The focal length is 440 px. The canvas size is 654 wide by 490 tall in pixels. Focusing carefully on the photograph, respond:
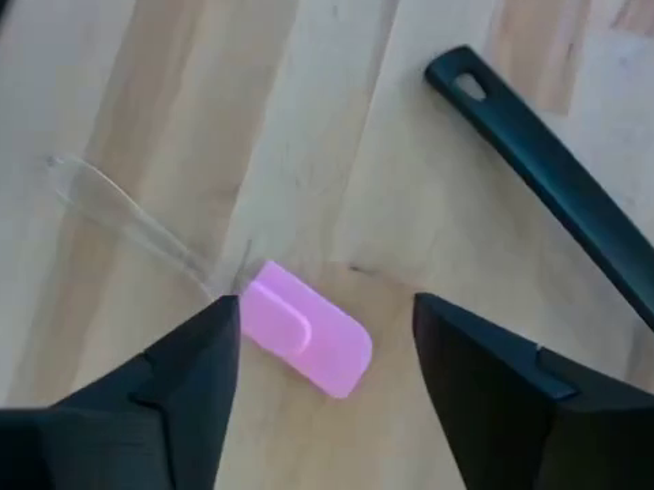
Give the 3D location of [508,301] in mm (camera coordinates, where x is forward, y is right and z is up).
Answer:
(194, 76, -24)

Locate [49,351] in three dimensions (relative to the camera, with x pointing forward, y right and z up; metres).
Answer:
(0.184, -0.121, -0.047)

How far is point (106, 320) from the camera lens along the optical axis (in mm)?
187

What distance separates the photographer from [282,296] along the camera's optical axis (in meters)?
0.186

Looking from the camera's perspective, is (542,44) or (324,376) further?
(542,44)

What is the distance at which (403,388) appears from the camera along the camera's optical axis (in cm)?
18.7

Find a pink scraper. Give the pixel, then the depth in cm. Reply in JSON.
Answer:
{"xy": [308, 331], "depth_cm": 18.4}

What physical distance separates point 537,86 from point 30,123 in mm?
237

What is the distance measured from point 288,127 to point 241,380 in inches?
4.48

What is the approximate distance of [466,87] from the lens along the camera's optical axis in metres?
0.200

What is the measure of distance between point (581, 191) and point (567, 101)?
0.051 m

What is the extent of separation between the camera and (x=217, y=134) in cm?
20.1

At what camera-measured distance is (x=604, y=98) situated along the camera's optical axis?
8.22 inches

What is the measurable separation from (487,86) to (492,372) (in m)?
0.159

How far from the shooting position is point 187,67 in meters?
0.205

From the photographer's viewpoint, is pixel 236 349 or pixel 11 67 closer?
pixel 236 349

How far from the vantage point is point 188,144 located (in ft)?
0.655

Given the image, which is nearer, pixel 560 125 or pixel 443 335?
pixel 443 335

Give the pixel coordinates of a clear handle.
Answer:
(126, 219)
